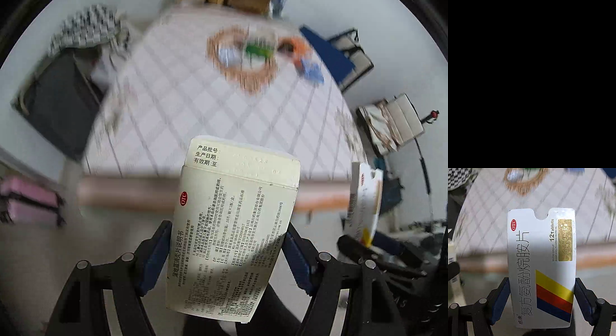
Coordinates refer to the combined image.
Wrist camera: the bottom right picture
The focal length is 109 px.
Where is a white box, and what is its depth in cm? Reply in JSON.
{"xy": [543, 268], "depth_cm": 10.5}
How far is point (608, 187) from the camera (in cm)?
30.5
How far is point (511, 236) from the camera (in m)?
0.105
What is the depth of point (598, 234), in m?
0.264
